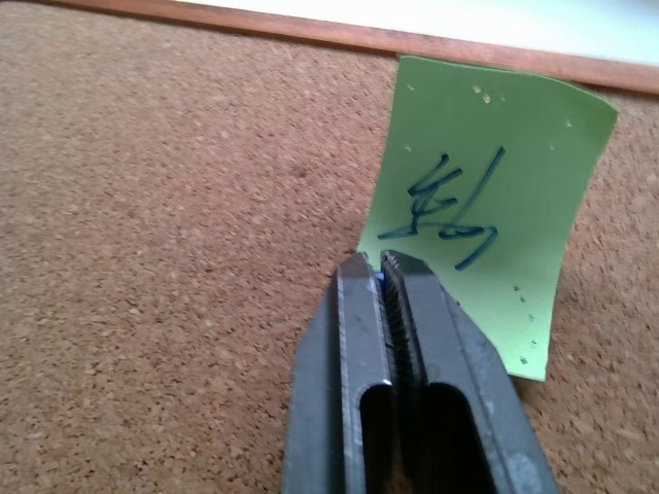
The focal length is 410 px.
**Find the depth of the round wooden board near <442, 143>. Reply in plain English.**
I don't see any round wooden board in this image.

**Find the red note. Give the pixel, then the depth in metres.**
I can't answer that: there isn't a red note in the photo.

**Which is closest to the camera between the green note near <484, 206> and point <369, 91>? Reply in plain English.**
Out of the green note near <484, 206> and point <369, 91>, closest to the camera is the green note near <484, 206>.

